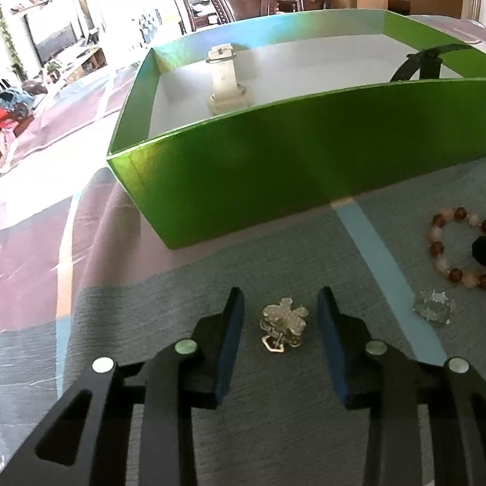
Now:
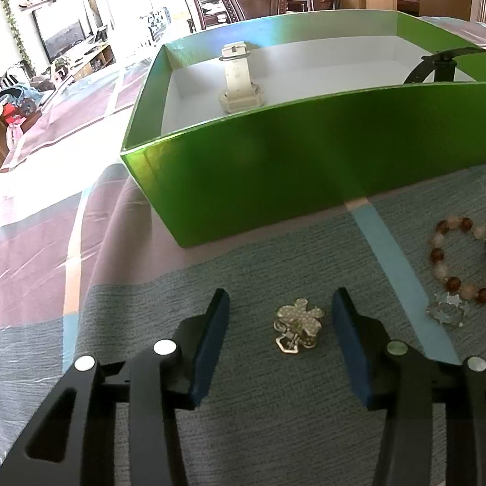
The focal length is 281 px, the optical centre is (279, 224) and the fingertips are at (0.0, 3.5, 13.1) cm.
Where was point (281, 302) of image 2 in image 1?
[267, 301]
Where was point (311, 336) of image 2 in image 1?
[296, 335]
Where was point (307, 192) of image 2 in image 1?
[291, 191]
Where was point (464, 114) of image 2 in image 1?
[448, 110]
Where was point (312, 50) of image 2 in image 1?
[299, 51]
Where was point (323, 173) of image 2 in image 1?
[305, 172]
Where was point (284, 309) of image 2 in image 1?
[269, 308]
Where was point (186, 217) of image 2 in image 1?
[173, 219]
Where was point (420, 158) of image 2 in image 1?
[405, 156]
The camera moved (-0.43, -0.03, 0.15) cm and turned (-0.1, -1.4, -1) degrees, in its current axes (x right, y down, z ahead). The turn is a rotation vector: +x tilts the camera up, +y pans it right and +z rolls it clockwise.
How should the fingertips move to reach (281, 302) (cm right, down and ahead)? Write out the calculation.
In image 1: (267, 301)
Lens distortion: small
With the camera's turn undone = (267, 301) rotated by (0.1, 1.4, 1) degrees = (273, 300)
Parallax in x = 273 - 281 = -8 px, too small to triangulate
Estimated depth: about 13.2 cm
Right of the camera = (x - centre x) * depth / focal length = (281 - 279) * 13.2 / 281 = 0.1 cm
Down from the camera = (y - centre y) * depth / focal length = (302 - 224) * 13.2 / 281 = 3.7 cm
Offset = (right, down, depth) - fingertips = (0.1, 3.7, 13.2) - (0.0, 3.5, 13.1) = (0.1, 0.2, 0.1) cm
Between the fingers? yes
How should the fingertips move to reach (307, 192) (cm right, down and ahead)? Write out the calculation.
In image 1: (291, 191)
Lens distortion: small
With the camera's turn undone = (291, 191) rotated by (0.1, 1.4, 1) degrees = (298, 191)
Parallax in x = 298 - 307 = -9 px, too small to triangulate
Estimated depth: about 14.7 cm
Right of the camera = (x - centre x) * depth / focal length = (307 - 279) * 14.7 / 281 = 1.5 cm
Down from the camera = (y - centre y) * depth / focal length = (192 - 224) * 14.7 / 281 = -1.7 cm
Offset = (right, down, depth) - fingertips = (1.5, -1.7, 14.7) - (0.0, 3.5, 13.1) = (1.5, -5.2, 1.6) cm
Between the fingers? no
